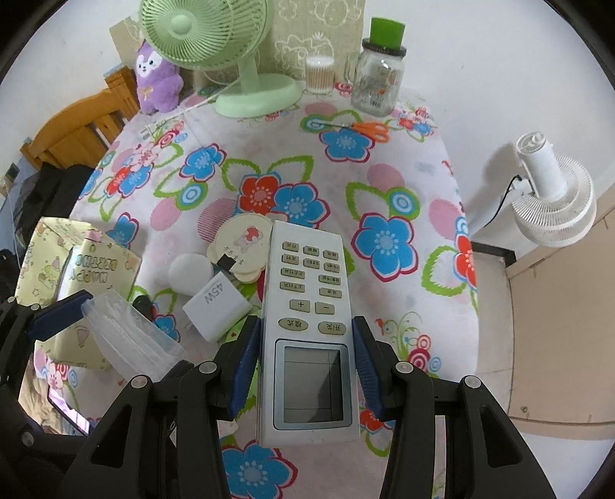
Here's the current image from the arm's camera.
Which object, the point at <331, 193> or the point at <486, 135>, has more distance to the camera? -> the point at <486, 135>
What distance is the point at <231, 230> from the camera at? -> 25.9 centimeters
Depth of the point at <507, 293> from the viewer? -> 95.2 centimeters
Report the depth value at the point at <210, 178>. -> 30.3 centimeters
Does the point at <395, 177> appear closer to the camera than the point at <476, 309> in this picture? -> no
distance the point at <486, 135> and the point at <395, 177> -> 45.5 centimeters
